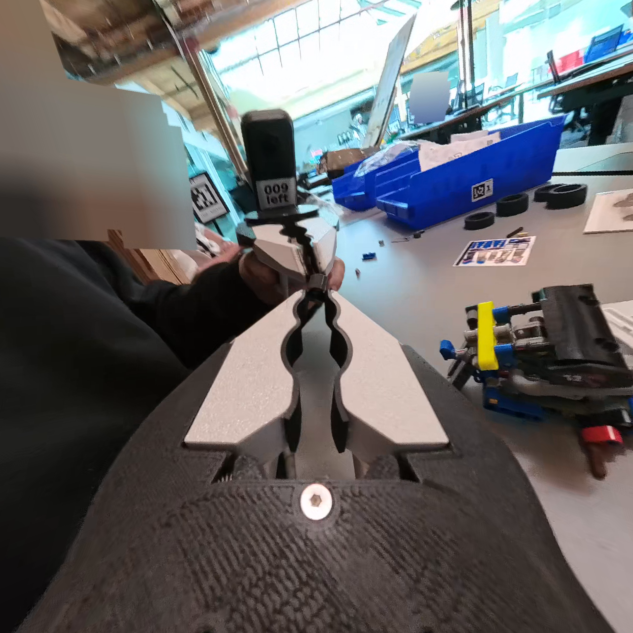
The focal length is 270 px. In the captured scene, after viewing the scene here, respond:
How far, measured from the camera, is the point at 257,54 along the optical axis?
4.649 metres

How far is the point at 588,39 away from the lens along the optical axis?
379.8 centimetres

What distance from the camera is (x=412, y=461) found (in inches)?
2.36

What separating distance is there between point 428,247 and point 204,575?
0.480 metres

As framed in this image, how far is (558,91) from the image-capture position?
1557 millimetres

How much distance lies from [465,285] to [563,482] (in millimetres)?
223

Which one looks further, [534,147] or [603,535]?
[534,147]

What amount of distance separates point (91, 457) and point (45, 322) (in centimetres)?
10.6

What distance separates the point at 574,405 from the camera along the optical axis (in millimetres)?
154

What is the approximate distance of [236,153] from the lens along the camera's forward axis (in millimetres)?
4640

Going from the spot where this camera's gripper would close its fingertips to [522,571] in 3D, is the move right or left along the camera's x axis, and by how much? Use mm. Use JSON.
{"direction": "right", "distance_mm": 32}

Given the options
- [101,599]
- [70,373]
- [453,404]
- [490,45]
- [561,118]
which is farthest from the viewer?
[490,45]

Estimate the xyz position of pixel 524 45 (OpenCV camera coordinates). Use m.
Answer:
(3.228, -4.223, 4.131)

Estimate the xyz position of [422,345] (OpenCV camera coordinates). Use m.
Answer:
(0.103, 0.028, 0.259)

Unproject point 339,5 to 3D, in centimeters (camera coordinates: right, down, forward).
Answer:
(37.6, -509.8, 435.7)

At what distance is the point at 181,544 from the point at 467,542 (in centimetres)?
4.8

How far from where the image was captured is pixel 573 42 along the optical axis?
151.80 inches

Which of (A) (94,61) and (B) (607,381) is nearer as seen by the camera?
(B) (607,381)

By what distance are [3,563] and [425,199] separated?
0.608 m

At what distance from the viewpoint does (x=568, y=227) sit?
13.66 inches

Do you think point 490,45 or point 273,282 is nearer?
point 273,282

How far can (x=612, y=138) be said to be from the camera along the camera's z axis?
187.1cm

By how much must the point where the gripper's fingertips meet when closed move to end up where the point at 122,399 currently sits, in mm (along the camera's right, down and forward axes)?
(-160, 83, 67)

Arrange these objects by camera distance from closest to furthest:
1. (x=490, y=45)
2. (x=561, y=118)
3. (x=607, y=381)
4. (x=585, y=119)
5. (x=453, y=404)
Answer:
(x=453, y=404)
(x=607, y=381)
(x=561, y=118)
(x=585, y=119)
(x=490, y=45)

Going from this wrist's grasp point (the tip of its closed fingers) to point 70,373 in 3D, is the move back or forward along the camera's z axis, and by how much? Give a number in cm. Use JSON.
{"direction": "forward", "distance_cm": 4.2}

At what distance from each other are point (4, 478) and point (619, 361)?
11.81 inches

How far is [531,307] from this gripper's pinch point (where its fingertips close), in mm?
128
